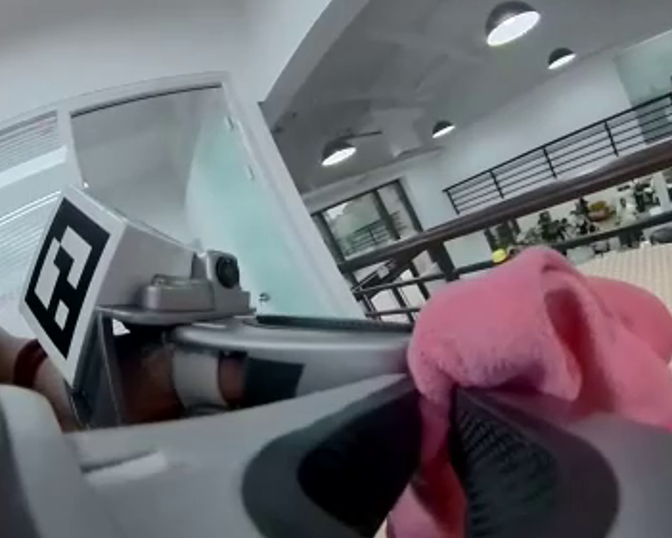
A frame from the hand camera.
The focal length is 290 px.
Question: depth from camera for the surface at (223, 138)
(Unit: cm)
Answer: 199 cm

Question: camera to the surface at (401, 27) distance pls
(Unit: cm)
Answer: 338 cm

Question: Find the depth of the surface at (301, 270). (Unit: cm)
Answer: 193 cm

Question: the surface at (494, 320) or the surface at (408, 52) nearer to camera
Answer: the surface at (494, 320)

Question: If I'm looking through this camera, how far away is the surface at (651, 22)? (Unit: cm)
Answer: 198 cm

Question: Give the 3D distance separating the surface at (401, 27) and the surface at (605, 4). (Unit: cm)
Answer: 393 cm

